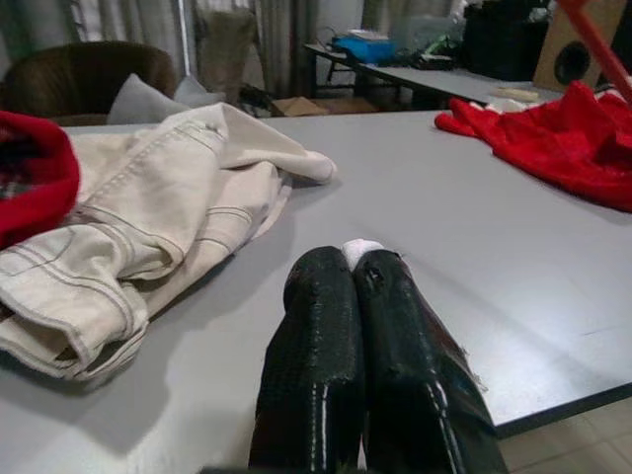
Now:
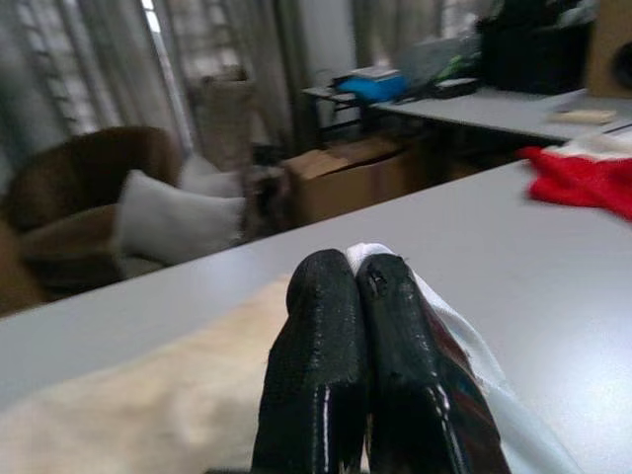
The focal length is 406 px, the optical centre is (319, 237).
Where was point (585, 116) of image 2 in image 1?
[517, 93]
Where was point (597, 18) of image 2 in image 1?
[552, 18]
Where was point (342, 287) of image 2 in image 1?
on the gripper
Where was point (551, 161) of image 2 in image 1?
[467, 110]
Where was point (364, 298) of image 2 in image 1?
on the gripper
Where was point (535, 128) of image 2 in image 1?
[476, 96]
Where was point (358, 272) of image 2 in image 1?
on the gripper
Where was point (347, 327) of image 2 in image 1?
on the gripper
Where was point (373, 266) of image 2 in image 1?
on the gripper
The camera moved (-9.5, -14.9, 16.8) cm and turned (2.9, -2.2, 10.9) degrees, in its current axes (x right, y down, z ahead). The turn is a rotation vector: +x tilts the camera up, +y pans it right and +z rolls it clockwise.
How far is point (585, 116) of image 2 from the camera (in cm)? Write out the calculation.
Match in image 1: (517, 93)
Lens distortion: small
With the camera's turn undone = (517, 93) rotated by (-2.9, 2.2, -10.9) degrees = (503, 77)
Shift in x = 503 - 585 = -82 px
Pixels from centre = 503 - 319 = 184 px
Depth = (focal length × move right - pixels from centre × move ahead) / shift = (406 × (-9.5) - 184 × 16.8) / (-82) = (-3857 - 3091.2) / (-82) = -6948.2 / (-82) = 84.7 cm
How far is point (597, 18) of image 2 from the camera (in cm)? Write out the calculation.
Match in image 1: (552, 18)
Lens distortion: small
With the camera's turn undone = (552, 18) rotated by (-2.9, 2.2, -10.9) degrees = (522, -1)
Shift in x = 522 - 597 = -75 px
Pixels from centre = 522 - 319 = 203 px
Depth = (focal length × move right - pixels from centre × move ahead) / shift = (406 × (-9.5) - 203 × 16.8) / (-75) = (-3857 - 3410.4) / (-75) = -7267.4 / (-75) = 96.9 cm
